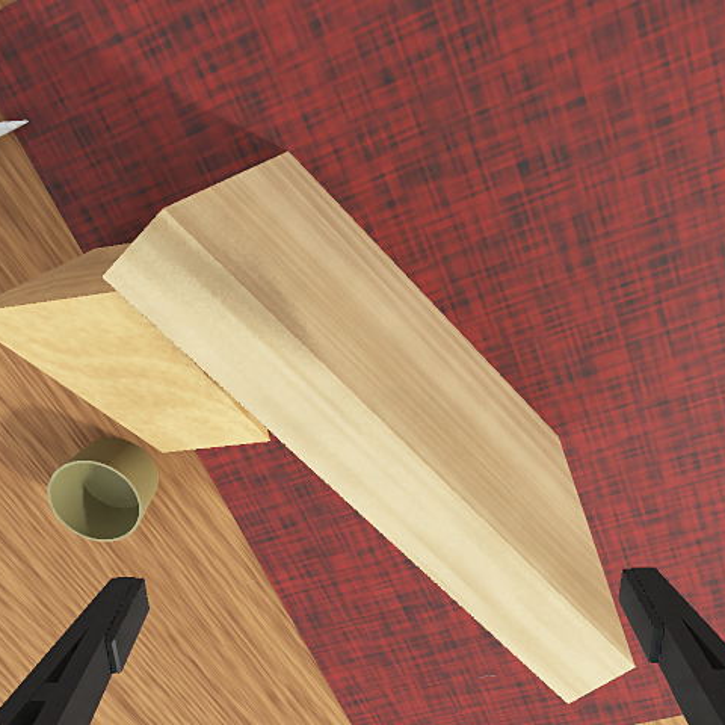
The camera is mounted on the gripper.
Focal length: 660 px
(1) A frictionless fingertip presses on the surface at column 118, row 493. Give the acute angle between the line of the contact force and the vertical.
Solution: roughly 0 degrees
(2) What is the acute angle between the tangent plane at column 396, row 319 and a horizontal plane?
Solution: roughly 90 degrees
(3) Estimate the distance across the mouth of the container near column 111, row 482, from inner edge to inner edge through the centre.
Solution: roughly 4 cm
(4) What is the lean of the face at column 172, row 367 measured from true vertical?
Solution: roughly 49 degrees
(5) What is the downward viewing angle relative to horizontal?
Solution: roughly 66 degrees
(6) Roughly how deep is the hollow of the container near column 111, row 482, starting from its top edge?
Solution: roughly 2 cm
